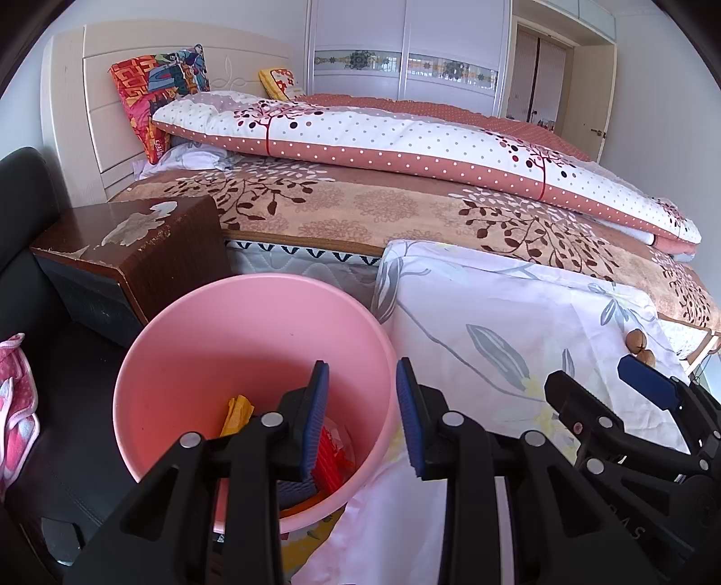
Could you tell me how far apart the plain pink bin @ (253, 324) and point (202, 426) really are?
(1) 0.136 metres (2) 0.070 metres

(1) 0.136 metres

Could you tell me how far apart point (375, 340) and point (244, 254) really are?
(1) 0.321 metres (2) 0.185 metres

(1) 0.321 metres

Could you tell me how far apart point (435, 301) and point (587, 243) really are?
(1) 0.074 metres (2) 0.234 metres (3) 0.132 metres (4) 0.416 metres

(4) 0.416 metres

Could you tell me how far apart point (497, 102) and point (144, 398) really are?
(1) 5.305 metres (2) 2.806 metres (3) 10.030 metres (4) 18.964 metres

(2) 2.806 metres

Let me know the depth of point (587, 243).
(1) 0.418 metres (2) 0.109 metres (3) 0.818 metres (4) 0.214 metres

(1) 0.418 metres

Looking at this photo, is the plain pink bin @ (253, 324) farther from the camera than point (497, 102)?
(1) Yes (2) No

(2) No

